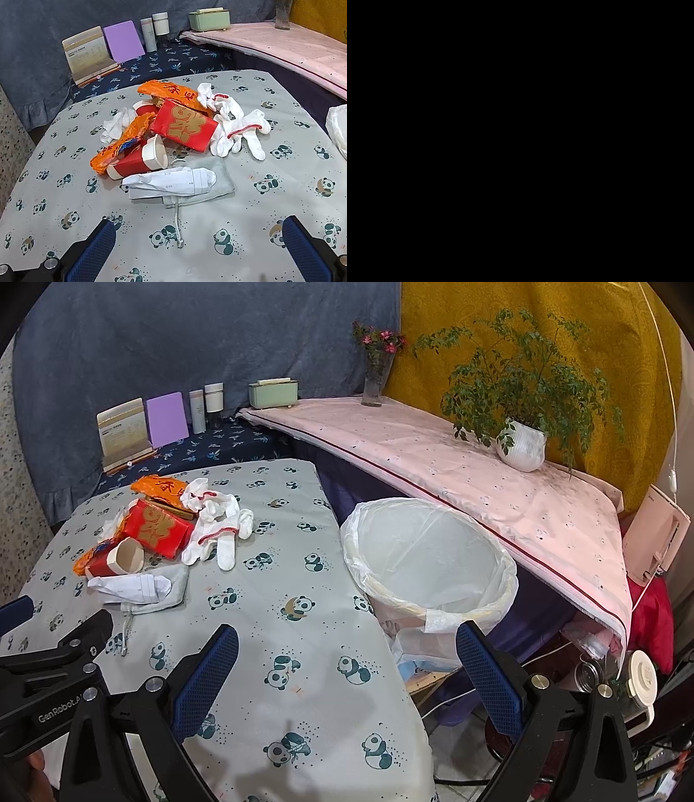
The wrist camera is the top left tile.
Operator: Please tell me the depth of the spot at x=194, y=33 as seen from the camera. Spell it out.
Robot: Ninety-seven centimetres
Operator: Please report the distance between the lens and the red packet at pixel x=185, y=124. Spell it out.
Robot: Thirty-one centimetres
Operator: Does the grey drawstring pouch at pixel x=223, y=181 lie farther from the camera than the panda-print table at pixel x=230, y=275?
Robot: Yes
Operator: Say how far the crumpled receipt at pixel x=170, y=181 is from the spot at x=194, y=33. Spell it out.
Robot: Ninety-six centimetres
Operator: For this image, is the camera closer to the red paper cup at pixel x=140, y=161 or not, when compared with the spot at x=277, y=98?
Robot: Yes
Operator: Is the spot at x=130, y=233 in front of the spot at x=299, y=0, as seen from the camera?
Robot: Yes
